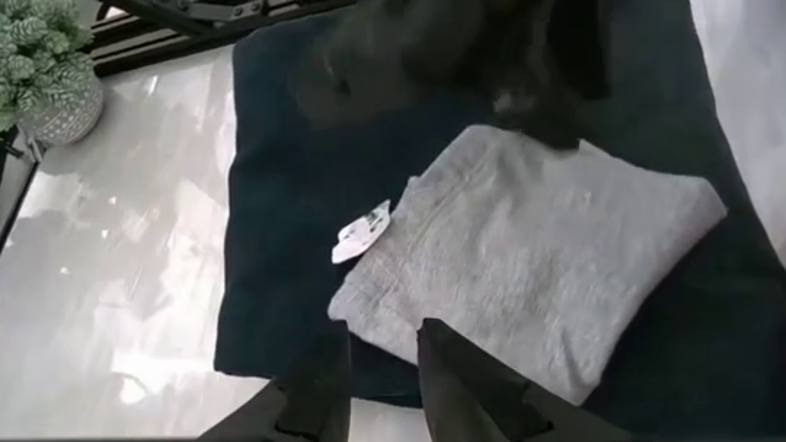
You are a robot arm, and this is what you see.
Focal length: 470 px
Along the direction of approach, how far does the cloth at (702,375) lie ahead of the tips? 3.2 inches
Looking through the wrist camera, do I go up or down to face the cloth at (702,375) head-on? down
Relative to the gripper, how far over to the left or right is the cloth at (702,375)? 6.0 inches to the right
